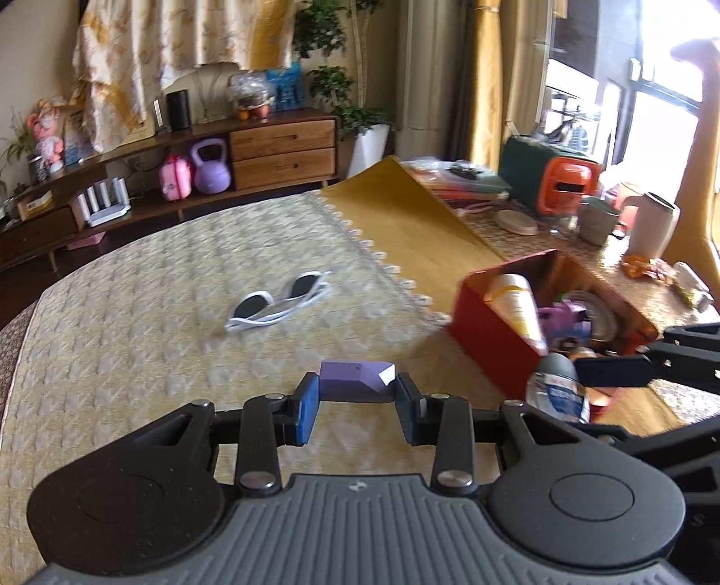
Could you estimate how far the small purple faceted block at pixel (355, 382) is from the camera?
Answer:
144 mm
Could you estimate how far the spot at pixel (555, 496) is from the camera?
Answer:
49 mm
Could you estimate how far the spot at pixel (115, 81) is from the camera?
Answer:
1038 mm
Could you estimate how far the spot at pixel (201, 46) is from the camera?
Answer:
1126 mm
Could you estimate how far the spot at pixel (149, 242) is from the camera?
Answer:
482 mm
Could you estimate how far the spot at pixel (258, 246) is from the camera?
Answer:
470 mm
